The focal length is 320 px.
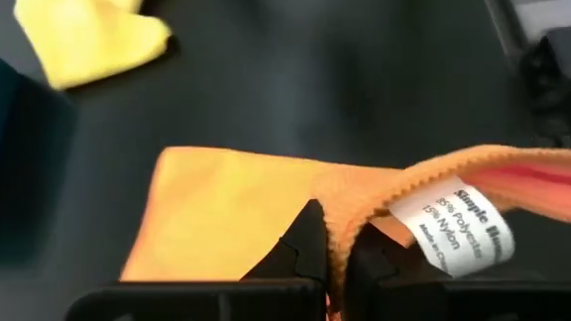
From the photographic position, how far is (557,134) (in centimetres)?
22.7

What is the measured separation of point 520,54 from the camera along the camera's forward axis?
264 millimetres

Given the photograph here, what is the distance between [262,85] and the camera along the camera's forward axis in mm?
320

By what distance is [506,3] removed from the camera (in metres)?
0.286

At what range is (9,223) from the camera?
0.333 m

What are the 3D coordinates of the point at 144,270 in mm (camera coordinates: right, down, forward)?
(-121, 95, 277)

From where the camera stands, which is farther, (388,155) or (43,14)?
(43,14)

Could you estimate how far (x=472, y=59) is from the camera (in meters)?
0.273

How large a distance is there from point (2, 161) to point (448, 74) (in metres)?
0.476

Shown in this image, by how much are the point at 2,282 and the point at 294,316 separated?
0.393 meters

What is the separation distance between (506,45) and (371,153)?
0.153 m

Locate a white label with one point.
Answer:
(463, 232)

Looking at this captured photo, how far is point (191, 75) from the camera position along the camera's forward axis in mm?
346

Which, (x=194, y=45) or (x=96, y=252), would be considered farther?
(x=194, y=45)

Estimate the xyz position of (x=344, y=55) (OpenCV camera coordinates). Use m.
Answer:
(0.057, -0.101, 0.308)

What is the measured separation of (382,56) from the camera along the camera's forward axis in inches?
11.71

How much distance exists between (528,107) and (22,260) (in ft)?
1.538
